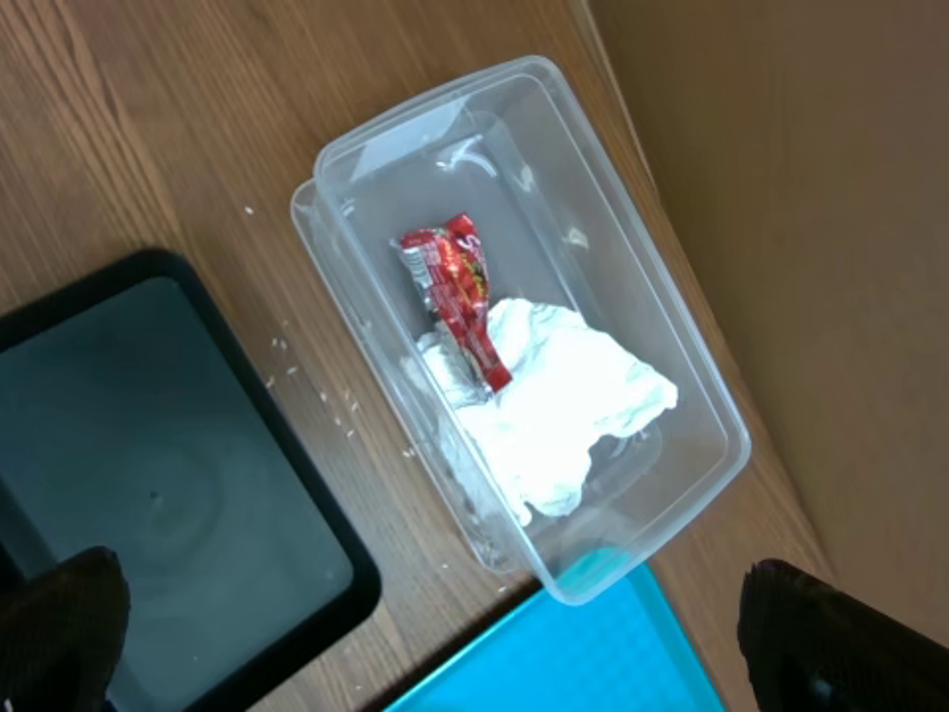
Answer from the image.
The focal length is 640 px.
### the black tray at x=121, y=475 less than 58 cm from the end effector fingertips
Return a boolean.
True

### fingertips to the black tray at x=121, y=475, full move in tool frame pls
Left 20.0 cm, down 17.2 cm and forward 25.9 cm

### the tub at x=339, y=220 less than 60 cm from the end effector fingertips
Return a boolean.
True

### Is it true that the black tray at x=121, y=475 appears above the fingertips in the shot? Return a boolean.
True

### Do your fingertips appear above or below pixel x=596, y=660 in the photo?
Above

